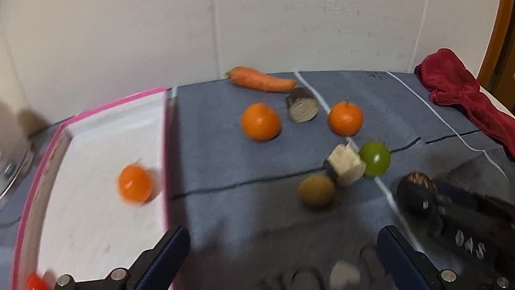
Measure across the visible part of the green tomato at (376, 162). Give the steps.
True size: about 3.3 cm
Edge pixels: (370, 140), (380, 175)
Size in the image = sqrt((380 - 370)^2 + (175 - 140)^2) = 36 px
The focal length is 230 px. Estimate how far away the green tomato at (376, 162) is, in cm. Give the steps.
Depth = focal length * true size / size in the image = 230 * 3.3 / 36 = 21.1 cm
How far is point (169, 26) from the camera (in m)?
0.250
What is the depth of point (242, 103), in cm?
28.9
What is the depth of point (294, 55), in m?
0.343
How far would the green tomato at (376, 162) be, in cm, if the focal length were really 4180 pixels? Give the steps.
Depth = focal length * true size / size in the image = 4180 * 3.3 / 36 = 383.2 cm
